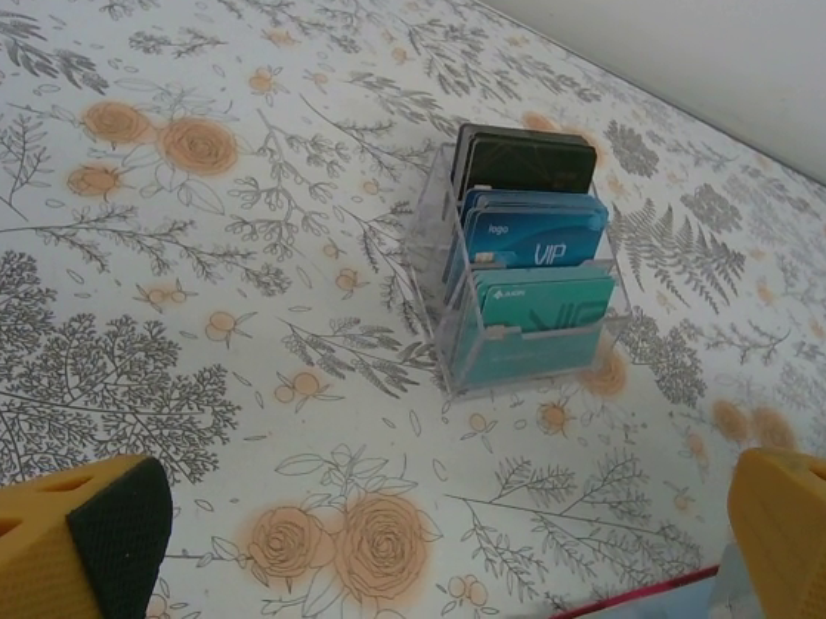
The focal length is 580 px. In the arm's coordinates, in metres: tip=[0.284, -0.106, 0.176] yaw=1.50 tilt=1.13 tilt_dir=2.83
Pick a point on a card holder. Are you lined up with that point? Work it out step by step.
Card holder: pixel (479, 359)
Spot straight below the gripper: (251, 599)
Gap right in the image ≈ 0.088 m
Gap up in the image ≈ 0.105 m
Image right, in the arm's axes = (cos(yaw), sin(yaw)) = (cos(1.50), sin(1.50)) = (0.071, 0.997)
Image up, in the arm's axes = (-sin(yaw), cos(yaw)) = (-0.997, 0.071)
Move = gap right × image right + gap up × image up = 0.088 × (0.071, 0.997) + 0.105 × (-0.997, 0.071) = (-0.098, 0.095) m
Goal = tip + move = (0.284, -0.106) + (-0.098, 0.095) = (0.186, -0.011) m
Distance to move = √((-0.098)² + 0.095²) = 0.136 m
Lined up (within 0.02 m)? 0.136 ≥ 0.02, so no
